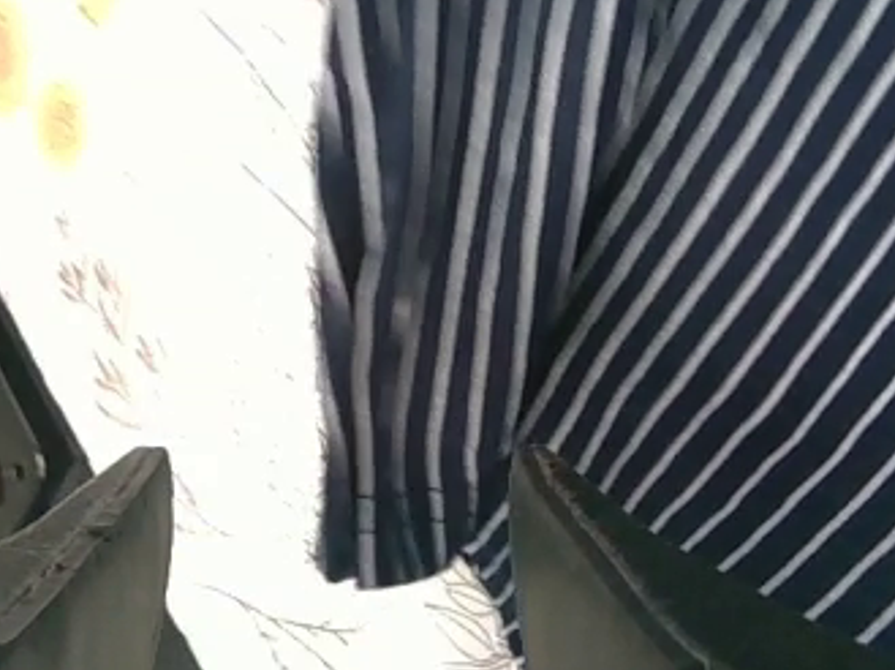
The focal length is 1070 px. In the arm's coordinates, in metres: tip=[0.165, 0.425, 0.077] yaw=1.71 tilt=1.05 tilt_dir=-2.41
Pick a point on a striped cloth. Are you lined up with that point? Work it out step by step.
Striped cloth: pixel (768, 113)
Where the gripper would land if lowered straight down: (525, 436)
Gap right in the image ≈ 0.038 m
Gap up in the image ≈ 0.051 m
Image right, in the arm's axes = (cos(yaw), sin(yaw)) = (cos(1.71), sin(1.71)) = (-0.139, 0.990)
Image up, in the arm's axes = (-sin(yaw), cos(yaw)) = (-0.990, -0.139)
Move = gap right * image right + gap up * image up = 0.038 * (-0.139, 0.990) + 0.051 * (-0.990, -0.139) = (-0.056, 0.031) m
Target = tip + move = (0.165, 0.425) + (-0.056, 0.031) = (0.109, 0.456) m
Length of the move = sqrt((-0.056)^2 + 0.031^2) = 0.064 m
Lined up (within 0.02 m)? 0.064 >= 0.02, so no
